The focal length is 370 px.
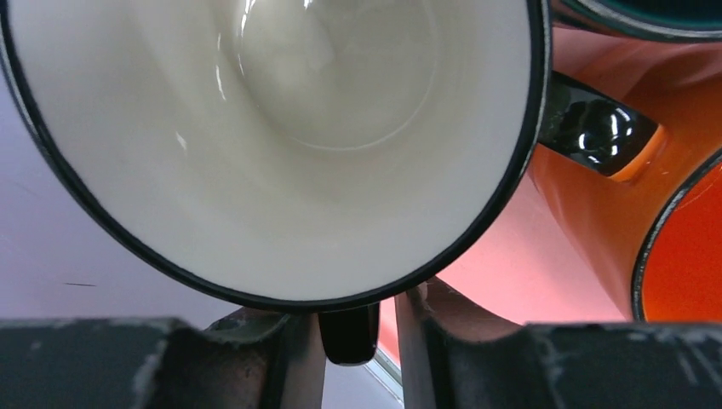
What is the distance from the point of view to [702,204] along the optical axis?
0.153m

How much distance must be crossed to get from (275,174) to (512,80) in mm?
62

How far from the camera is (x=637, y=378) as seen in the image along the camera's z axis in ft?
0.102

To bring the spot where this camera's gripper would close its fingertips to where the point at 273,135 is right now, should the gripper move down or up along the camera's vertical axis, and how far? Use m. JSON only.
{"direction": "up", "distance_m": 0.040}

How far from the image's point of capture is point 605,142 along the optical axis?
8.6cm

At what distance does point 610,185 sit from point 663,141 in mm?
15

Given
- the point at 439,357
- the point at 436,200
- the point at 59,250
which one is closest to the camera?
the point at 439,357

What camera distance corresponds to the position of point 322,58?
0.118m

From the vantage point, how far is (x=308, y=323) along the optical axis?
8.3 cm

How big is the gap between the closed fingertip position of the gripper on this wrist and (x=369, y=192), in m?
0.063

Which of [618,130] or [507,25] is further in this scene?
[618,130]

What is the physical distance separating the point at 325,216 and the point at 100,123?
5.2 cm

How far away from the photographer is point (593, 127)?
0.085 metres

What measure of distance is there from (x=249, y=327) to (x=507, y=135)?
2.41 inches

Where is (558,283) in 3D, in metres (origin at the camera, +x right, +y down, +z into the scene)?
(0.098, 0.040, 0.187)

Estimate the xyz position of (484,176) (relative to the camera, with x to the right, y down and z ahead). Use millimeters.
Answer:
(23, -6, 73)

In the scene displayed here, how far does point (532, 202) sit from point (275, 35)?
0.420 feet

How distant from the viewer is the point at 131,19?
0.274 feet

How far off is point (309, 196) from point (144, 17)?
5.7 cm

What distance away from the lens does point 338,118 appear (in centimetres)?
11.5

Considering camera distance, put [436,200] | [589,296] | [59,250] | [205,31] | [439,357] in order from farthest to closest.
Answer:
[589,296]
[59,250]
[205,31]
[436,200]
[439,357]

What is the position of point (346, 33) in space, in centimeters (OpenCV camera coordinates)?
(-0.6, -5.4, 11.5)

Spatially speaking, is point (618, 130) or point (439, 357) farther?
point (618, 130)

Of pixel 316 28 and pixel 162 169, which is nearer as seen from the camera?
pixel 162 169

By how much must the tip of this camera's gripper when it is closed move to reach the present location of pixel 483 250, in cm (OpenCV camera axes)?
(5.9, 0.3, 3.2)

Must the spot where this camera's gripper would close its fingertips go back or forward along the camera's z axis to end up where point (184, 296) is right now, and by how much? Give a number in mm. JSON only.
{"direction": "forward", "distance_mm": 35}

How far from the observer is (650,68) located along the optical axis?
117 millimetres
